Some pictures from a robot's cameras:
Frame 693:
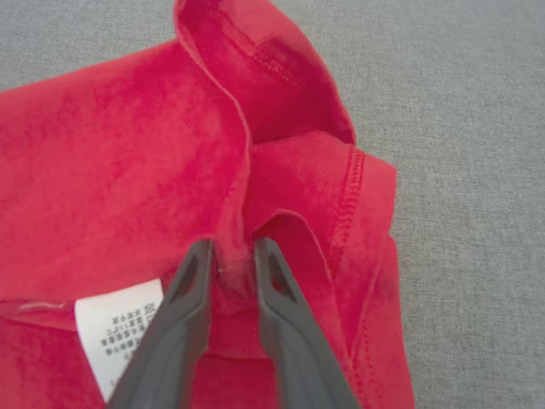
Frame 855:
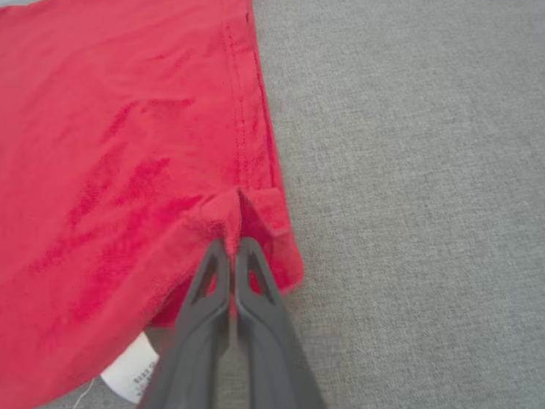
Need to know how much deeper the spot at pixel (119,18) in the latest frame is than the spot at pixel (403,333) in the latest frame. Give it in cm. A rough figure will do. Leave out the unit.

12

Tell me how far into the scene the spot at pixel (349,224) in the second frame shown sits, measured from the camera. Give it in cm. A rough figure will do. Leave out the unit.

17

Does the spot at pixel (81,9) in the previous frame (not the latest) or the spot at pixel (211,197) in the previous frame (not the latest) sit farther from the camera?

spot at pixel (81,9) in the previous frame (not the latest)

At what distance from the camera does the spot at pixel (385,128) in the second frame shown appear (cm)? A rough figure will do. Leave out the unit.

20

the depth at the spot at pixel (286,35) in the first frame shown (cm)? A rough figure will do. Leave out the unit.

13

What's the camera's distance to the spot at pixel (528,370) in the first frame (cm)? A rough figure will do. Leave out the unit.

13

